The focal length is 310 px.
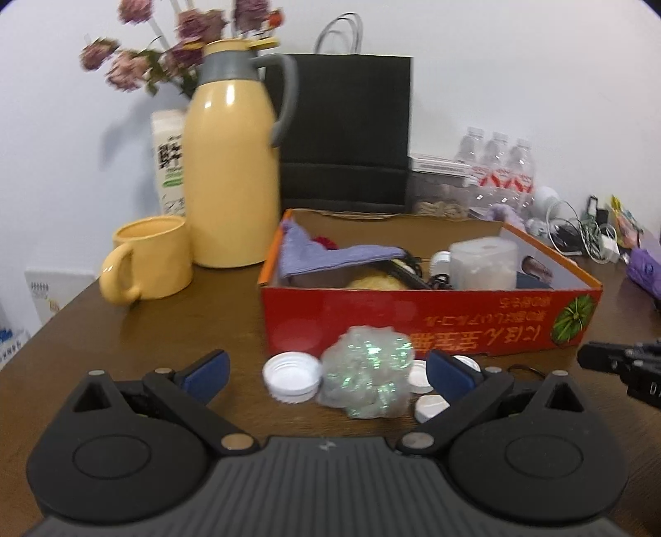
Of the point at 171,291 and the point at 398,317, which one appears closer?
the point at 398,317

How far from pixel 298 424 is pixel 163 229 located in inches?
12.10

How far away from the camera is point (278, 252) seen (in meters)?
0.268

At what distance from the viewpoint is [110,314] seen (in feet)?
0.921

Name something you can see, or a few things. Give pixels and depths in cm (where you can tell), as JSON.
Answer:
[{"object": "red cardboard box", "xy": [430, 316], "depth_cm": 21.5}, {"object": "milk carton", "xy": [167, 161], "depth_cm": 42.5}, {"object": "yellow thermos", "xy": [231, 174], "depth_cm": 35.0}, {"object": "yellow mug", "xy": [149, 258], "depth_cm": 29.7}, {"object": "crumpled clear plastic ball", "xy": [366, 374]}, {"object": "purple cloth", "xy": [326, 252]}]

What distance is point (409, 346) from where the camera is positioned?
184 millimetres

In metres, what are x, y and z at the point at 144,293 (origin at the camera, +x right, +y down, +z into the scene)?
(-0.211, 0.020, 0.309)

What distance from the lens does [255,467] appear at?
50 millimetres

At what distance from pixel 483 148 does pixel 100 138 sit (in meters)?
0.894

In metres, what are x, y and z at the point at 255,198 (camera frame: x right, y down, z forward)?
(-0.093, -0.099, 0.377)

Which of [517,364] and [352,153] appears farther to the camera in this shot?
[352,153]

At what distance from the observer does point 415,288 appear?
26.3cm

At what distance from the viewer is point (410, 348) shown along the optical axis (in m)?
0.183

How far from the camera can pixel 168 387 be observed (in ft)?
0.262

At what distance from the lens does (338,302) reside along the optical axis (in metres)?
0.207

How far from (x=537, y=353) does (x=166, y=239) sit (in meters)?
0.401

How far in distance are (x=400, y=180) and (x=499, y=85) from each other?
0.357 meters
